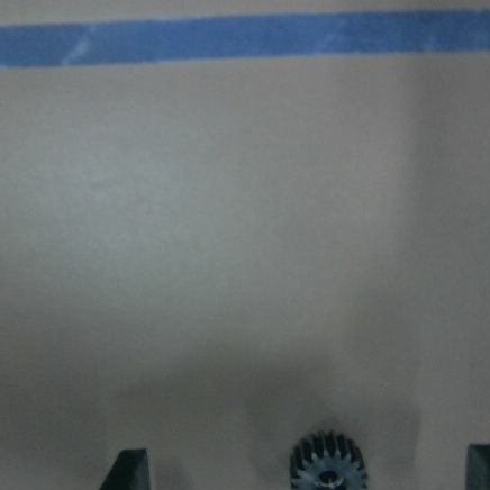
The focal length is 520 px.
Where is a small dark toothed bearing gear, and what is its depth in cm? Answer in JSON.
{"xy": [329, 478], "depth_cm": 15.0}
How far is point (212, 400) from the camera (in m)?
0.153
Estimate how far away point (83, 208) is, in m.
0.141
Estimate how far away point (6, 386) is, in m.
0.152
